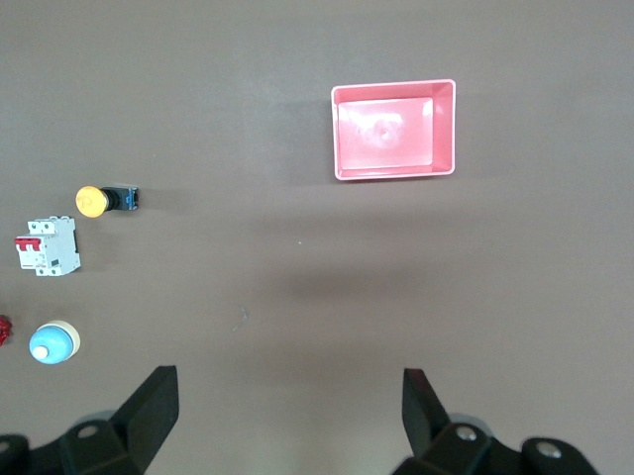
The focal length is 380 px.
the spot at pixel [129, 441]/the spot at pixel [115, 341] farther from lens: The spot at pixel [115, 341]
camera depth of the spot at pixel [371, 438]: 621 mm
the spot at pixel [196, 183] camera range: 541 mm
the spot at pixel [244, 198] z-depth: 544 mm
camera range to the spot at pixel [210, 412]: 618 mm
